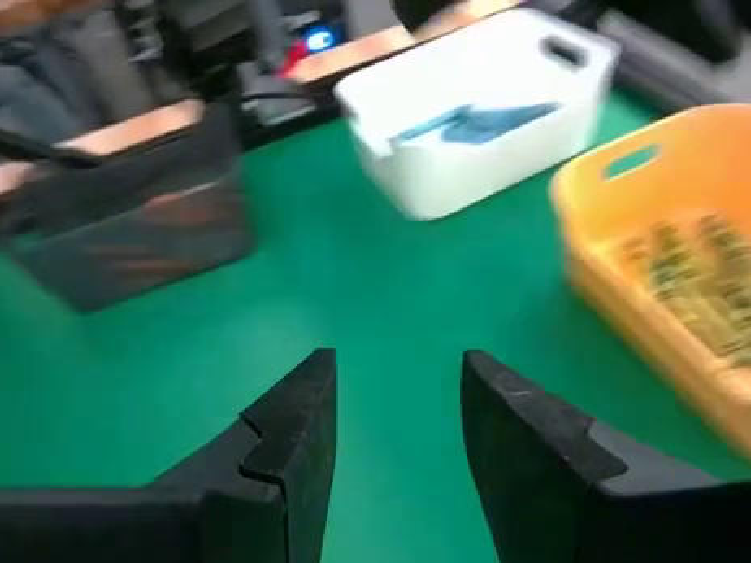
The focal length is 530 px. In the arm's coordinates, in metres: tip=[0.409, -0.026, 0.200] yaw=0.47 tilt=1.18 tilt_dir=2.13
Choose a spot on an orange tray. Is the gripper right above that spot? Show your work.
Orange tray: pixel (743, 165)
Going straight down, the gripper lands: below the picture
Gap right in the picture ~ 0.217 m
Gap up in the picture ~ 0.239 m
Picture right, in the arm's axes = (cos(yaw), sin(yaw)) = (cos(0.47), sin(0.47)) = (0.892, 0.453)
Picture up, in the arm's axes = (-sin(yaw), cos(yaw)) = (-0.453, 0.892)
Move = gap right * picture right + gap up * picture up = 0.217 * (0.892, 0.453) + 0.239 * (-0.453, 0.892) = (0.085, 0.311) m
Target = tip + move = (0.409, -0.026) + (0.085, 0.311) = (0.494, 0.285) m
Distance to move = sqrt(0.085**2 + 0.311**2) = 0.322 m
Lined up (within 0.02 m)? 0.322 >= 0.02, so no
